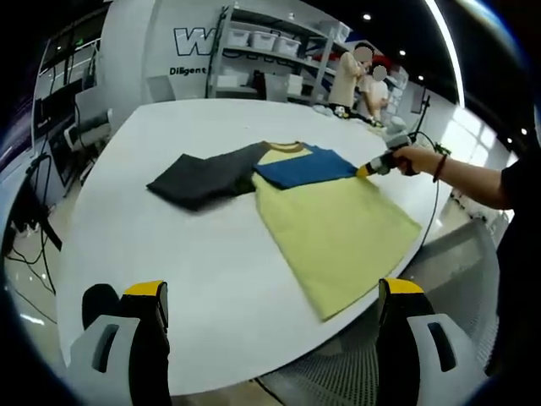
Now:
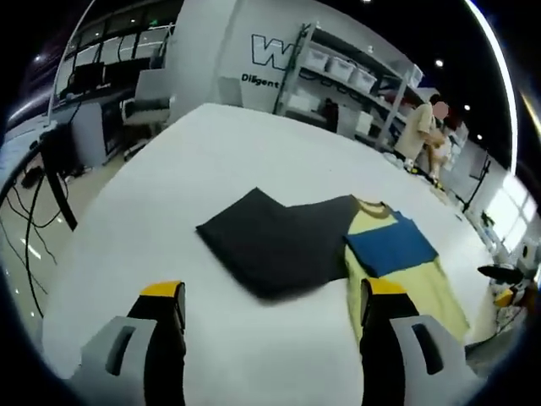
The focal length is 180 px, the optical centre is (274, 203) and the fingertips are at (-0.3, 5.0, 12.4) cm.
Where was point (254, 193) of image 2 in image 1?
[183, 157]
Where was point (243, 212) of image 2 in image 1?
[175, 169]
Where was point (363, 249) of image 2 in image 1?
[272, 173]
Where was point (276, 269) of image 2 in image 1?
[197, 191]
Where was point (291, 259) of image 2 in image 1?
[207, 185]
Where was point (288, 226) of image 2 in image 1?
[207, 169]
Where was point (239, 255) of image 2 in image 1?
[174, 192]
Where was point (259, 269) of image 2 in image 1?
[186, 193]
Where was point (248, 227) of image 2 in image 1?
[178, 176]
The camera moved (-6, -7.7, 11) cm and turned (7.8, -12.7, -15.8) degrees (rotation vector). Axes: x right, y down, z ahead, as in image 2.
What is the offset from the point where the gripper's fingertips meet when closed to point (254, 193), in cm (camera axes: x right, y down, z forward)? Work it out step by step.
In image 1: (183, 157)
Lens distortion: too large to triangulate
Depth ≈ 29.4 cm
Right of the camera = (x − centre x) × depth ÷ focal length = (254 − 274) × 29.4 ÷ 180 = -3.3 cm
Down from the camera = (y − centre y) × depth ÷ focal length = (193 − 203) × 29.4 ÷ 180 = -1.6 cm
From the fingertips = (right, down, depth) − fingertips = (-3.3, -1.6, 29.4) − (-0.3, 5.0, 12.4) = (-3.0, -6.6, 17.0) cm
Would the fingertips close on that exact spot? no
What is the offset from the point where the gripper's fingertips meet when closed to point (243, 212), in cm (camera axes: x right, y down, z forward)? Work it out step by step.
In image 1: (175, 169)
Lens distortion: too large to triangulate
Depth ≈ 25.2 cm
Right of the camera ≈ -4.5 cm
Down from the camera ≈ 1.4 cm
From the fingertips = (right, down, depth) − fingertips = (-4.5, 1.4, 25.2) − (-0.3, 5.0, 12.4) = (-4.2, -3.6, 12.8) cm
Would the fingertips close on that exact spot? no
